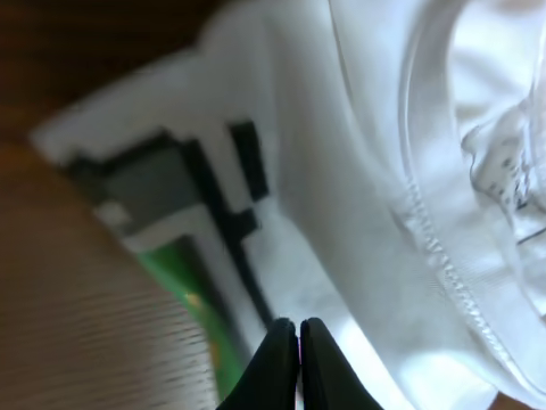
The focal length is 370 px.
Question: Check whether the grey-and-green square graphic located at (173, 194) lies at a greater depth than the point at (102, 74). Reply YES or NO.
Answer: NO

